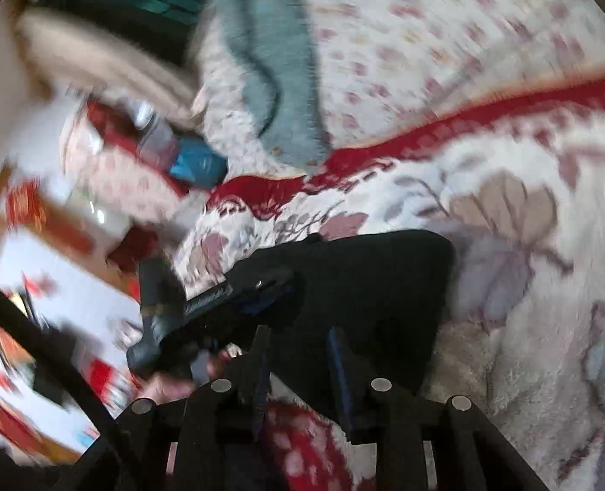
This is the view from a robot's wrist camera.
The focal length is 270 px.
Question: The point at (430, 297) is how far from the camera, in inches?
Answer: 5.9 in.

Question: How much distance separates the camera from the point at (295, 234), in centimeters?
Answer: 41.4 cm.

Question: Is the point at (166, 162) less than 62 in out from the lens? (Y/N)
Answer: Y.

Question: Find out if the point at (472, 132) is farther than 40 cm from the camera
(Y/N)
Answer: N.

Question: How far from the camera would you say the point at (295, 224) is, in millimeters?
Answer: 442 mm.

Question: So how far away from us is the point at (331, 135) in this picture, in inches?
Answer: 20.2 in.

